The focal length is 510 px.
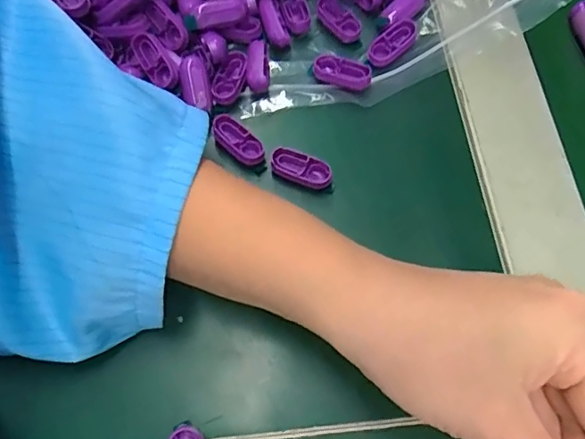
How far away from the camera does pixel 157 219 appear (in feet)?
0.631

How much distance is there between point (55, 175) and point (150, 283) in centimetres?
5.6

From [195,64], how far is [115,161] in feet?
0.336

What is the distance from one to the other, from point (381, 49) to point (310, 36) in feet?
0.149

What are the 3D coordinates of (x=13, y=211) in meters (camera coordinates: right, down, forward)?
(-0.113, -0.003, 0.205)

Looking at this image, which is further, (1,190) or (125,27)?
(125,27)

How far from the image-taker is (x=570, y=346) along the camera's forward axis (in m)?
0.163

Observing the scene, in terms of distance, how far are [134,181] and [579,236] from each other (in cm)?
21.8

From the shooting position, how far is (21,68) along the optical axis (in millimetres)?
206

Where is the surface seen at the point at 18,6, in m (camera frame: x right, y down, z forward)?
(-0.116, -0.090, 0.214)

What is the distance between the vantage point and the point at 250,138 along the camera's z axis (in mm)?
274

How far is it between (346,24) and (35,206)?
20.4 centimetres

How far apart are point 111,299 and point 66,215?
0.123 feet

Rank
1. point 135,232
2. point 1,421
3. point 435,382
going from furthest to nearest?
point 1,421
point 135,232
point 435,382

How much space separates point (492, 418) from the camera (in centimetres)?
16.3

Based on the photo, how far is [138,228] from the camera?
0.194 meters

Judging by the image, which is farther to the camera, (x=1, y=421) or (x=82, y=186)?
(x=1, y=421)

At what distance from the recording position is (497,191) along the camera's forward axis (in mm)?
271

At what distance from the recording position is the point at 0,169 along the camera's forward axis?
7.94 inches

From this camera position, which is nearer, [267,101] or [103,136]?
[103,136]

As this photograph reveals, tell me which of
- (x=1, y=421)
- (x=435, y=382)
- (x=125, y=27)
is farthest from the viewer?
(x=125, y=27)

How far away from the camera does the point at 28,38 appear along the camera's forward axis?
210mm

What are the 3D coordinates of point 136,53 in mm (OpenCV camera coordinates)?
(-86, -92, 281)
